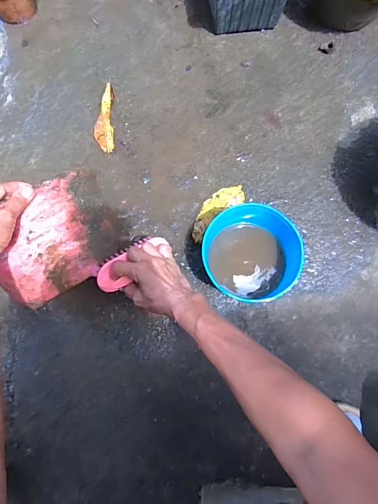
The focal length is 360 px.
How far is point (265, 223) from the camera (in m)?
0.595
